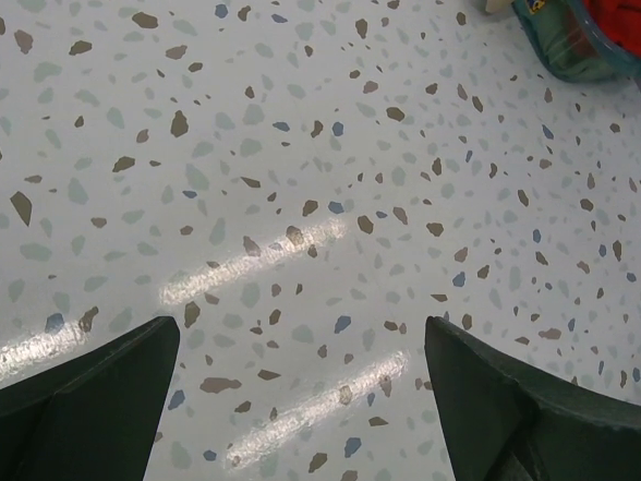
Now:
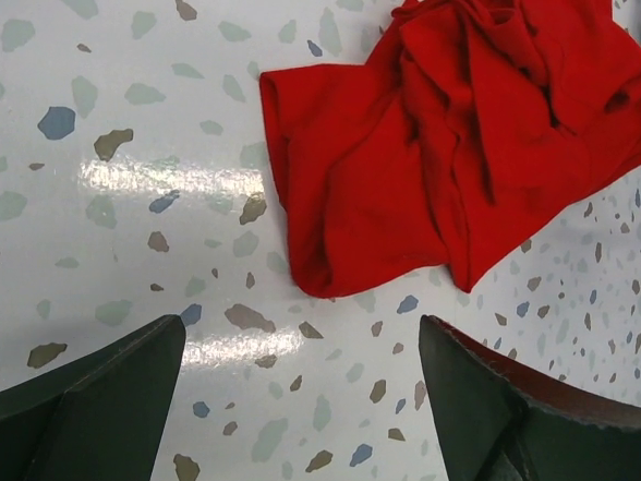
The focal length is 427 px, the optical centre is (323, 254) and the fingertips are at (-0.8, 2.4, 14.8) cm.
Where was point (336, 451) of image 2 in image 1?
[328, 450]
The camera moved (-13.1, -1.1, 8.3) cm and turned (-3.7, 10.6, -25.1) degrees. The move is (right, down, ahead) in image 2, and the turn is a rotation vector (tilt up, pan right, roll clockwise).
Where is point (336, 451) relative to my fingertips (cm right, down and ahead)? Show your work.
Match in image 1: (328, 450)
Lens distortion: small
Without the rotation = (328, 450) rotated by (3.7, -10.6, 25.1) degrees = (173, 391)
Shift in x = 173 - 336 = -163 px
Pixels from centre = 173 - 323 = -150 px
Depth = (focal length * move right - pixels from centre * move ahead) / shift = (427 * (-13.1) - (-150) * 8.3) / (-163) = (-5593.7 - (-1245)) / (-163) = -4348.7 / (-163) = 26.7 cm
Right of the camera = (x - centre x) * depth / focal length = (336 - 323) * 26.7 / 427 = 0.8 cm
Down from the camera = (y - centre y) * depth / focal length = (451 - 254) * 26.7 / 427 = 12.3 cm
Offset = (right, down, depth) - fingertips = (0.8, 12.3, 26.7) - (-0.8, 2.4, 14.8) = (1.6, 9.9, 11.9) cm
Between the fingers? no
